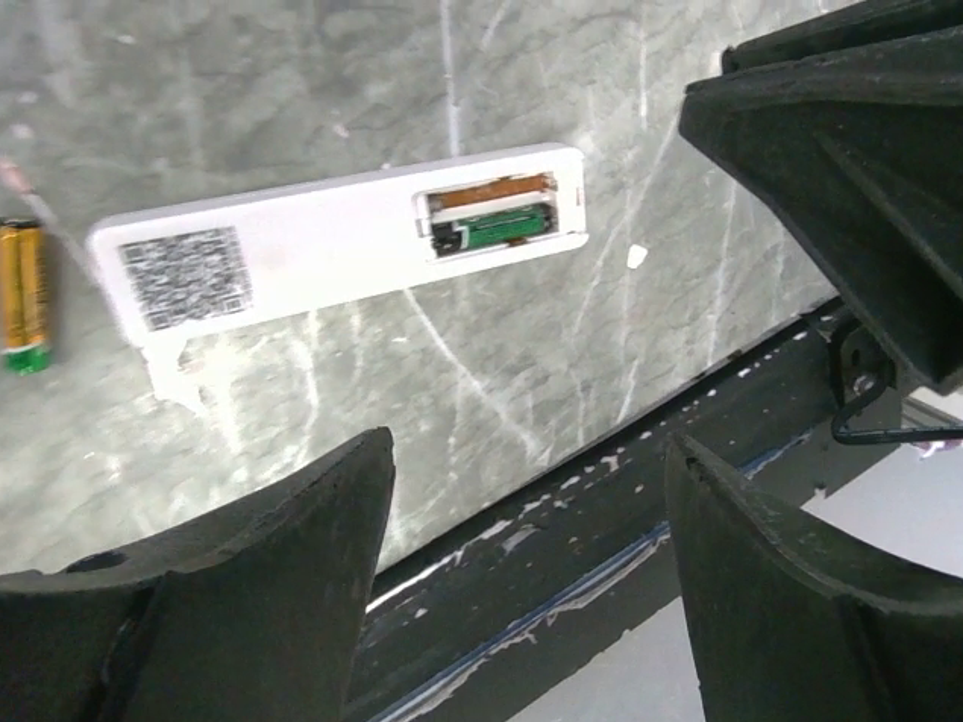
The separation between the fingertips and the green battery at 21,264 measures 6 inches.
